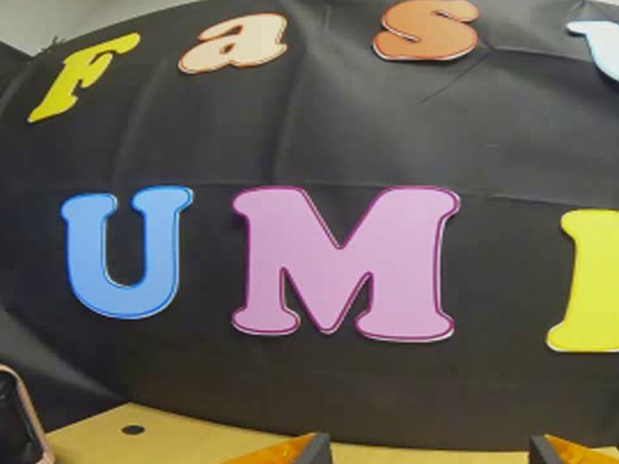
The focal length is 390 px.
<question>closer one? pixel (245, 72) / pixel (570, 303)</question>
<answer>pixel (570, 303)</answer>
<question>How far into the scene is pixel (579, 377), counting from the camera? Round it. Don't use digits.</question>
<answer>fifty centimetres</answer>
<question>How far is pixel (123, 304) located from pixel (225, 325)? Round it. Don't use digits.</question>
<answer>twenty-five centimetres</answer>
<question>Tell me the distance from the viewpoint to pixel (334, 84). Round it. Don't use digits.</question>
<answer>sixty-five centimetres</answer>
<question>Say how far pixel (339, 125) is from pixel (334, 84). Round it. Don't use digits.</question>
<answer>ten centimetres</answer>
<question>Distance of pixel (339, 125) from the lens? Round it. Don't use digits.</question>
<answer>sixty-four centimetres</answer>
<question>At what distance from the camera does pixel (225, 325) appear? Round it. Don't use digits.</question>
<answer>seventy centimetres</answer>
